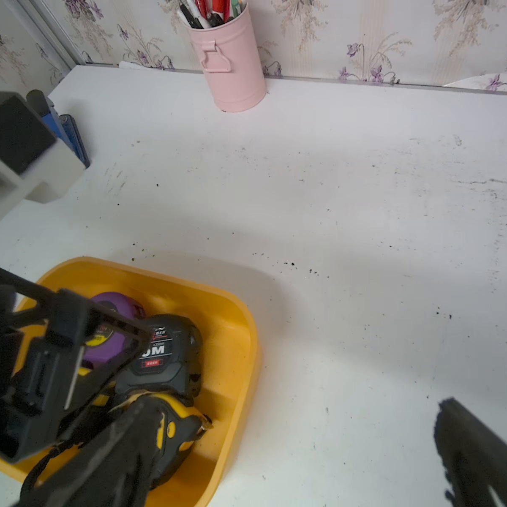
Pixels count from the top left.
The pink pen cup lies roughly 0.44 meters from the fingertips.
